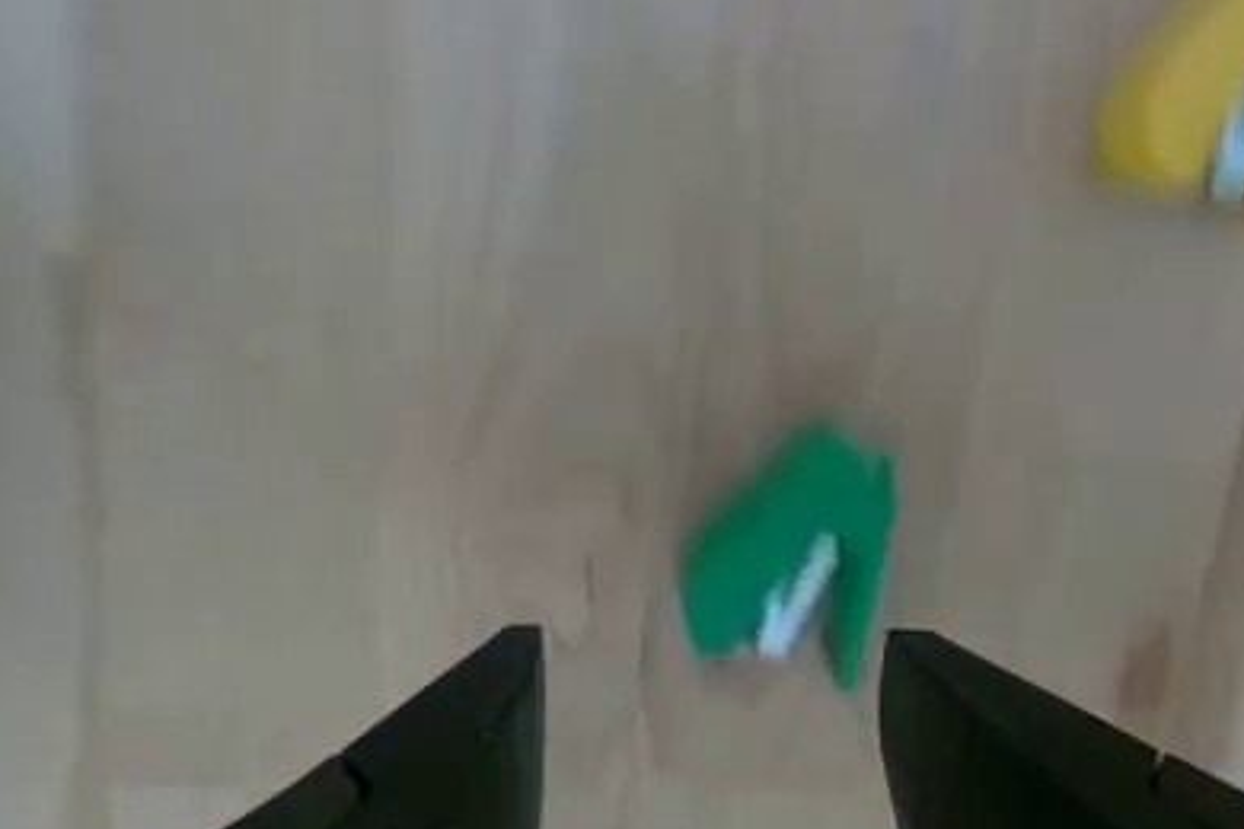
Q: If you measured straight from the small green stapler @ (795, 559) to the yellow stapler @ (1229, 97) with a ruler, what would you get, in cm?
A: Looks like 8.7 centimetres.
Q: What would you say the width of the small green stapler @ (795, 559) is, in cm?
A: Looks like 3.0 centimetres.
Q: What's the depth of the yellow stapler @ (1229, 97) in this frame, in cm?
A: Looks like 13.8 centimetres.
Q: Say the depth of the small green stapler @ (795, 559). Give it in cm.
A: Looks like 16.1 centimetres.
